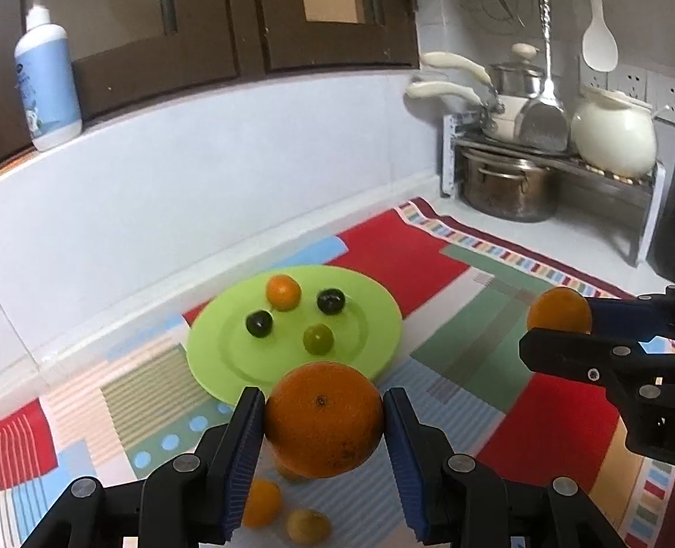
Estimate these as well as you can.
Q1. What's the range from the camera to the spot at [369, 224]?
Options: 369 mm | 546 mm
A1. 546 mm

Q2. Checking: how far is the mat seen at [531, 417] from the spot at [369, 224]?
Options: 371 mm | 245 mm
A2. 371 mm

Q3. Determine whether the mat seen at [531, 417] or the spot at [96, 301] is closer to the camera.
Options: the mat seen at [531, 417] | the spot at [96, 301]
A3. the mat seen at [531, 417]

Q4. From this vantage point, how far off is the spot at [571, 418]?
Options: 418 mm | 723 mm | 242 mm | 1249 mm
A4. 242 mm

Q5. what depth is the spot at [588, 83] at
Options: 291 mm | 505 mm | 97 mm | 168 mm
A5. 505 mm

